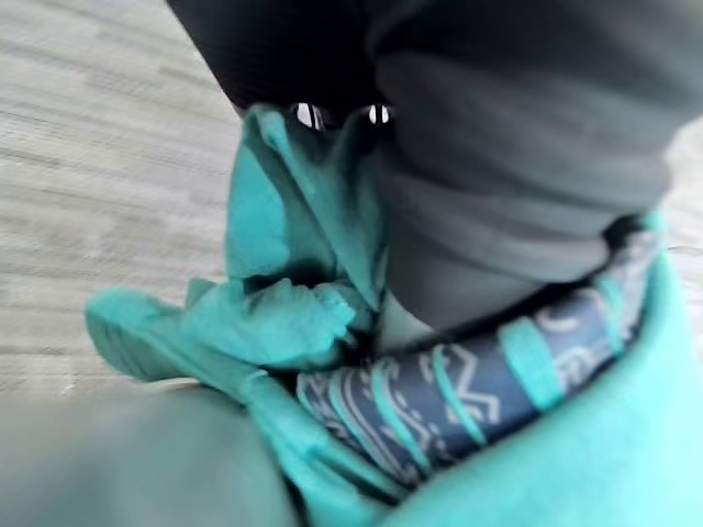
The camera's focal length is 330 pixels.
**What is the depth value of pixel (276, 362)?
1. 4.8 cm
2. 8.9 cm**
2. 8.9 cm

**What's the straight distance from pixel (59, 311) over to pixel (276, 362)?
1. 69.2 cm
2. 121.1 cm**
1. 69.2 cm

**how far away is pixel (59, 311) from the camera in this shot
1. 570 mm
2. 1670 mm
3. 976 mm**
1. 570 mm

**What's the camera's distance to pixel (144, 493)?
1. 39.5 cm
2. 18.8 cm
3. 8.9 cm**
3. 8.9 cm

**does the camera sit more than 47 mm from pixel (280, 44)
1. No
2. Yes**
2. Yes

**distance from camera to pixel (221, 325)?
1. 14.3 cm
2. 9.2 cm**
2. 9.2 cm

